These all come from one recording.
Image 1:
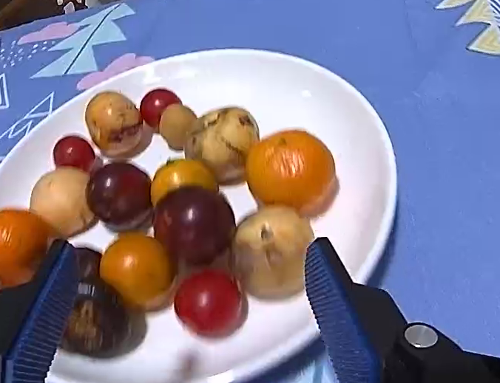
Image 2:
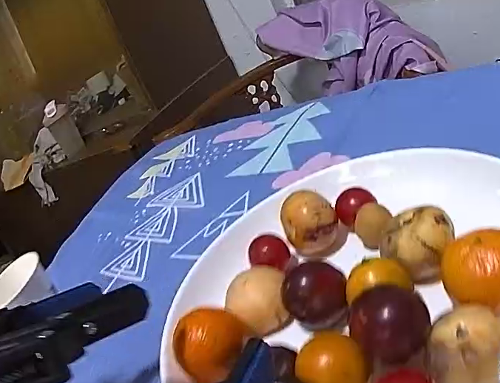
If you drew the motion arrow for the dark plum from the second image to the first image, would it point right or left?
left
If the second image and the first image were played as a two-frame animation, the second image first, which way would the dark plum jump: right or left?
left
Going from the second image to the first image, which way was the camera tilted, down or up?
down
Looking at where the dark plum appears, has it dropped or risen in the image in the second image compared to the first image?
dropped
